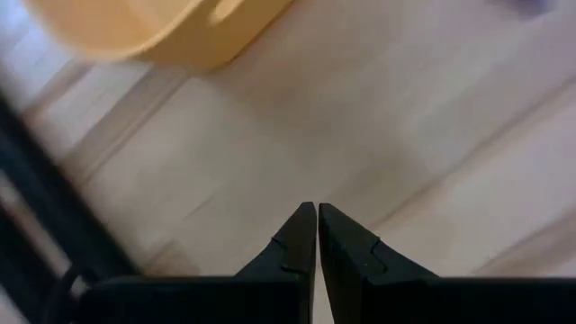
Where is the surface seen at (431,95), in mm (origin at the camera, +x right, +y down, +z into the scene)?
(79, -39, 163)

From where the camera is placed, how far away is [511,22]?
15.4 cm

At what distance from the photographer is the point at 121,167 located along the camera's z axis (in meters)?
0.19

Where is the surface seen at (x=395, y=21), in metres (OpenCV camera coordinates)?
(0.059, -0.080, 0.162)

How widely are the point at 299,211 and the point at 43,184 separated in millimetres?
183

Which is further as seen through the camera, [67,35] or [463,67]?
[463,67]

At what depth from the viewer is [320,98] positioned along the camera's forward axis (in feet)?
0.56

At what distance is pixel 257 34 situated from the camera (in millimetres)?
173

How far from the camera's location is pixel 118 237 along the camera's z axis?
198mm

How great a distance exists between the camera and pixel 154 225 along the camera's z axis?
0.19m

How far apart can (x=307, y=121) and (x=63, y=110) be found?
0.546 feet

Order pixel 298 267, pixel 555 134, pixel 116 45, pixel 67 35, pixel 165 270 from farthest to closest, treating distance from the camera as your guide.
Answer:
pixel 165 270, pixel 555 134, pixel 116 45, pixel 67 35, pixel 298 267

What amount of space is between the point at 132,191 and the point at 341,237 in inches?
6.57

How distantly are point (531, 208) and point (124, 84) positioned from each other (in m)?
0.26

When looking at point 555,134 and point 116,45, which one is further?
point 555,134

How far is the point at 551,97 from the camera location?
154 millimetres

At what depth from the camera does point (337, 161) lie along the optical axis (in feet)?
0.57

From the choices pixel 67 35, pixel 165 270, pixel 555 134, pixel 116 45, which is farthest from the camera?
pixel 165 270

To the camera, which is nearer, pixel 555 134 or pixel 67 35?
pixel 67 35

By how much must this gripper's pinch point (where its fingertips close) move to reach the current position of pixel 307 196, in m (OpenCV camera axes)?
(0.000, 0.000, 0.068)

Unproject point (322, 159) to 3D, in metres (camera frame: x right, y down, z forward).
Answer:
(0.019, -0.003, 0.174)

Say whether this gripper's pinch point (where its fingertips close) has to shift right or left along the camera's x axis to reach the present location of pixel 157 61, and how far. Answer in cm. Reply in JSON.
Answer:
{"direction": "left", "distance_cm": 6.2}

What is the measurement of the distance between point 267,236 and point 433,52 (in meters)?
0.14

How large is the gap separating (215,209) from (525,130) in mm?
184

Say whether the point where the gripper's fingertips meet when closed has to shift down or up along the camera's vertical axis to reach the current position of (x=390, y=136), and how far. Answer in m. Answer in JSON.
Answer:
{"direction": "up", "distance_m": 0.035}

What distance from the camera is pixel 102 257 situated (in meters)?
0.18

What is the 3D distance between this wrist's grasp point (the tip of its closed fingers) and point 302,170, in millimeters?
69
